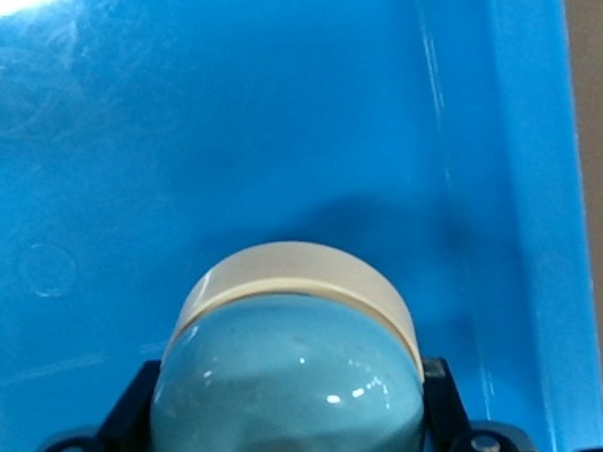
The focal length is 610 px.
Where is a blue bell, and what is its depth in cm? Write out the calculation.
Location: (291, 388)
Edge pixels: (156, 389), (423, 389)
Apparent size = 423 − 156 = 267 px
True size ≈ 5.4 cm
Depth = focal length × true size / apparent size = 610 × 5.4 / 267 = 12.3 cm
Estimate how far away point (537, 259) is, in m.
0.13
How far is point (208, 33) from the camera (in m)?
0.15
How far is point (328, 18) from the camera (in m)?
0.14
